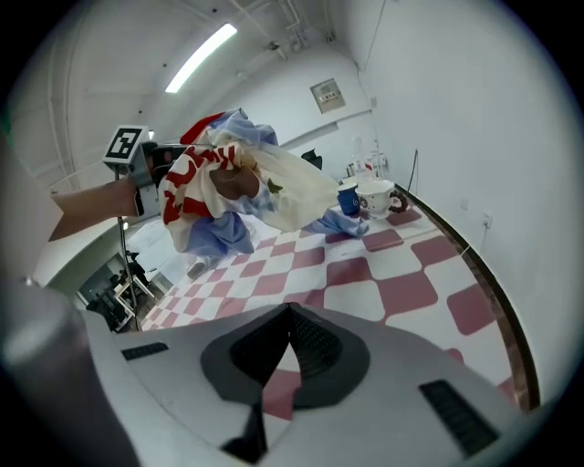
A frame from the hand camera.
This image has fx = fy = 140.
### How much deeper does point (333, 129) sit in the image than the checked cloth near (401, 295)? No need to be exact.
191cm

### Judging from the image, how far is the checked cloth near (401, 295) from point (321, 306)? No need to be exact.
13cm

### I'd like the distance from the camera to point (362, 240). No need to be exact.
31cm

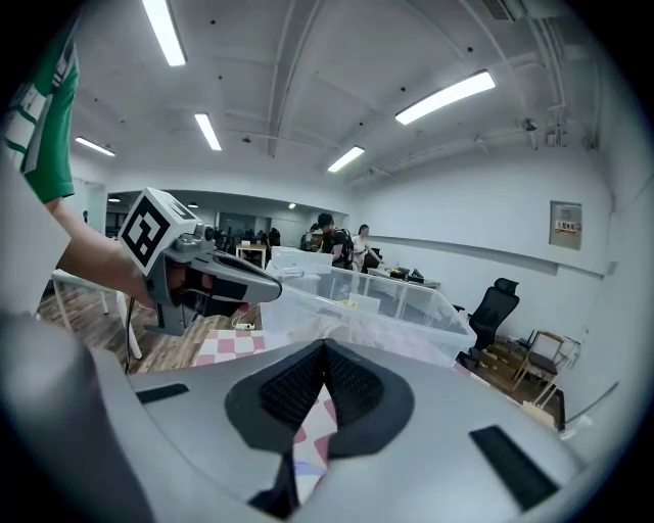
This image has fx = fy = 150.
### How much deeper does point (338, 177) sit in the image than point (450, 152)? No need to be exact.
253cm

### Judging from the image, how far is point (402, 226) from the basket near (387, 307)? No need to be exact.
311cm

### I'd like the distance from the camera to the basket near (387, 307). No need to be exact.
67cm

